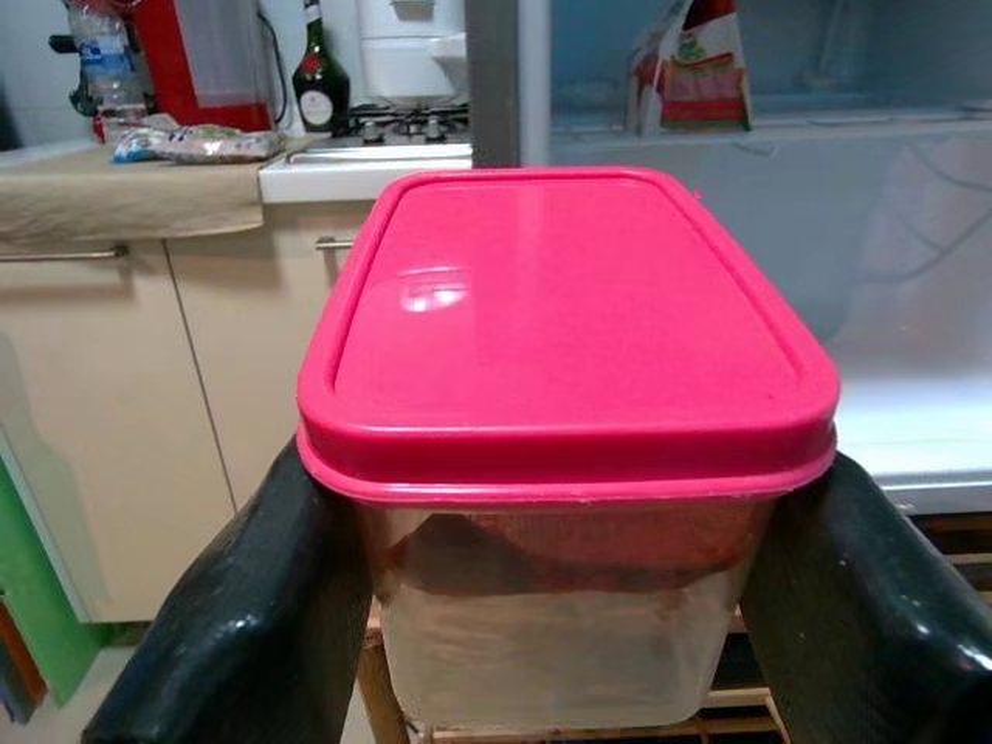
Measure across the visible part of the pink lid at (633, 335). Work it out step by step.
Real size ~ 6.1 cm
Opposite edges: (311, 341), (807, 332)
Size in the image = sqrt((807 - 311)**2 + (341 - 332)**2) = 496 px
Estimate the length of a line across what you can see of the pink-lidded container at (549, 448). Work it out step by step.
Real size ~ 5.9 cm
Opposite edges: (299, 448), (833, 448)
Size in the image = 833 - 299 = 534 px
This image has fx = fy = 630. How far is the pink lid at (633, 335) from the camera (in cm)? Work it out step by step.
Depth = focal length * real size / size in the image = 630 * 6.1 / 496 = 7.7 cm
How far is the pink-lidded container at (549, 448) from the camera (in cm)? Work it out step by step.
Depth = focal length * real size / size in the image = 630 * 5.9 / 534 = 7.0 cm
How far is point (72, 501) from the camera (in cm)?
90.5
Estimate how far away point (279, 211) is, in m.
0.715
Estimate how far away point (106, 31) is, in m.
0.823
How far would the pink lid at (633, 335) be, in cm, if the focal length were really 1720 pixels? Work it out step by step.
Depth = focal length * real size / size in the image = 1720 * 6.1 / 496 = 21.2 cm
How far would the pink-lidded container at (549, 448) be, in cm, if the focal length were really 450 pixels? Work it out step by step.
Depth = focal length * real size / size in the image = 450 * 5.9 / 534 = 5.0 cm
